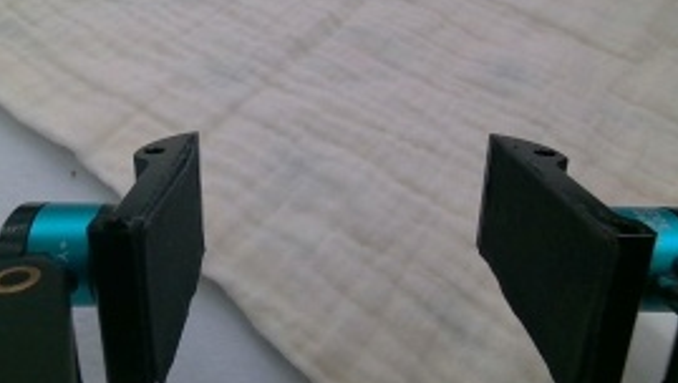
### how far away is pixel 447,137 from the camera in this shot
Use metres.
0.183 meters.

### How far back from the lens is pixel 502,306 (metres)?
0.154 meters.

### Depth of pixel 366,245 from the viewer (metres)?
0.158 meters.

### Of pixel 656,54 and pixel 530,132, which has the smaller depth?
Pixel 530,132.

